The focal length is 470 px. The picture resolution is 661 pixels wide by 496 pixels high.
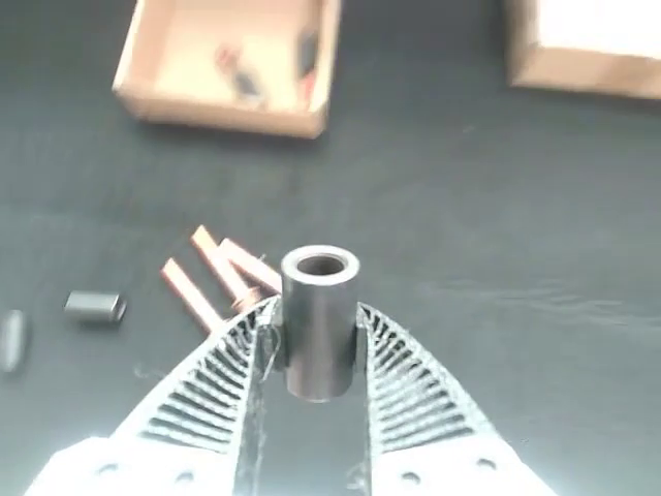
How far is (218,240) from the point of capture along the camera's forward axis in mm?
361

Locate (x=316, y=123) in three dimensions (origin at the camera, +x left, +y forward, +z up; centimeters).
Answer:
(0.9, 37.0, 9.4)

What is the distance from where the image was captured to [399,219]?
36.5cm

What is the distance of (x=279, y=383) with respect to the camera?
13.12 inches

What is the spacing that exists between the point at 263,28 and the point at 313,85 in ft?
0.247

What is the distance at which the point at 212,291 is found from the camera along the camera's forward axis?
35.0cm

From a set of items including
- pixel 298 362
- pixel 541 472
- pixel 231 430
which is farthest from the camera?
pixel 541 472

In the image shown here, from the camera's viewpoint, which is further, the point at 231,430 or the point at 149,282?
the point at 149,282

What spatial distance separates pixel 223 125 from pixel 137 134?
0.232ft

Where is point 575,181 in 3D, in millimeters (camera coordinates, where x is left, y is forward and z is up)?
(-195, 370, 48)

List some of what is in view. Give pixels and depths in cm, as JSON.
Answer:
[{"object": "sleeve", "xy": [321, 331], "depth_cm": 11.2}]

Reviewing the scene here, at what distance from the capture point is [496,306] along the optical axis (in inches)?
13.58

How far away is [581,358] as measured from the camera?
1.095ft

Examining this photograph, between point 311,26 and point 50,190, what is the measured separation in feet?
0.843

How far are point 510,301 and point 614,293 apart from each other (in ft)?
0.249

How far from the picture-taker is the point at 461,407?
0.294 ft

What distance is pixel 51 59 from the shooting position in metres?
0.407
